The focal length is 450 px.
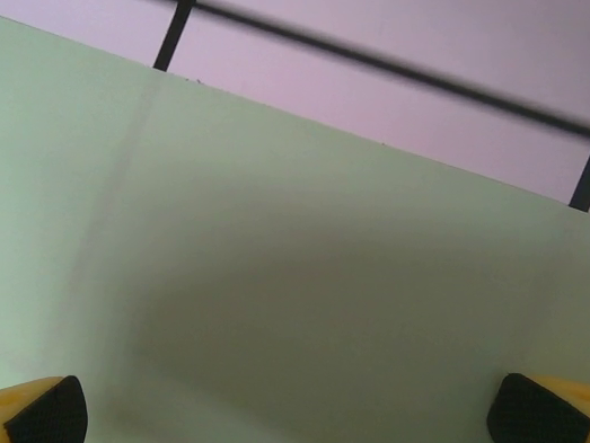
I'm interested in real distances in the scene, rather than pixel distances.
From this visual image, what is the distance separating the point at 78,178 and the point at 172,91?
0.03 m

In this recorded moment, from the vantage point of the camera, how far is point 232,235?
0.338 feet

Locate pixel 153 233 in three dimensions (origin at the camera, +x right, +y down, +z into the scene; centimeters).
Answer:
(-3.4, 0.3, 10.6)

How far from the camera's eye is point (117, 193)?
10.9cm

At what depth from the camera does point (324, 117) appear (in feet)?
0.33

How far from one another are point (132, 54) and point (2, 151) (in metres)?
0.04

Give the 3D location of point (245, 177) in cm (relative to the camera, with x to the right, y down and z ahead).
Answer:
(-1.2, -1.0, 10.4)

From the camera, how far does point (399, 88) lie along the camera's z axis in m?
0.10

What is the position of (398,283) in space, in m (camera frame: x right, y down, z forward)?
(0.022, 0.013, 0.096)

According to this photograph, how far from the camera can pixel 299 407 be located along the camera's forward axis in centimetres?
9.8

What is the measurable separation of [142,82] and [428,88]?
6.8 cm

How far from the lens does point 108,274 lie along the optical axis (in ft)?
0.35

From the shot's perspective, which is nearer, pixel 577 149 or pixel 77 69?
pixel 577 149

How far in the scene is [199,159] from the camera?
4.17 inches

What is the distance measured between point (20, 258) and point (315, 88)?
0.09m

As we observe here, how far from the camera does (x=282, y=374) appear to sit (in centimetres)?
9.9

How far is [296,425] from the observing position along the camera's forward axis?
98mm

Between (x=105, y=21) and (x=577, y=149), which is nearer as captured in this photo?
(x=577, y=149)

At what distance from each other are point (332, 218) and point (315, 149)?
0.053 ft

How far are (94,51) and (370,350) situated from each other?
9.9 cm
